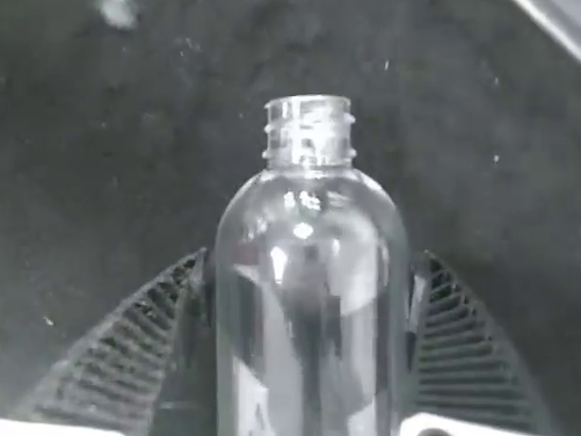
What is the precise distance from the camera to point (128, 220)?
13.9 cm

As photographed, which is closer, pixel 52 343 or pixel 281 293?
pixel 281 293

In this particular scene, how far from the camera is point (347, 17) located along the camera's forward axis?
12.6 cm

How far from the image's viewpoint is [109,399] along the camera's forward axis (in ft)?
0.283

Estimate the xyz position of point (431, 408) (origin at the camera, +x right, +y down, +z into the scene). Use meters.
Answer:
(0.022, 0.030, 0.086)

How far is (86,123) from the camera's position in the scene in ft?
0.451

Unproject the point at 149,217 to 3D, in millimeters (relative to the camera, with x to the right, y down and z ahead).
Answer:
(-38, 0, 139)

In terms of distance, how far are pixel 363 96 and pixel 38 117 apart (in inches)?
3.41

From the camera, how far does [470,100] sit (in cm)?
12.6

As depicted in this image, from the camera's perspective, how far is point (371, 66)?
5.00 inches

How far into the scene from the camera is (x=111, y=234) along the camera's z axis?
141 mm

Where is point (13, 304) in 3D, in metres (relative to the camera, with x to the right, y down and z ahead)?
(-0.079, 0.025, 0.147)

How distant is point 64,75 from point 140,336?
0.255 ft

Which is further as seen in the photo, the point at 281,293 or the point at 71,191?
the point at 71,191

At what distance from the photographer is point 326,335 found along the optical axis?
10.1 centimetres

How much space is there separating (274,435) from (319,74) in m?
0.082

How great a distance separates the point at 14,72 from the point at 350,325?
111 millimetres

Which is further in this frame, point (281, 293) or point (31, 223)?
point (31, 223)

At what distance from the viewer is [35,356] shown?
0.148 metres

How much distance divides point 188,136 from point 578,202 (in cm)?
9.5

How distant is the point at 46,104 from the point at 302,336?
3.69 inches
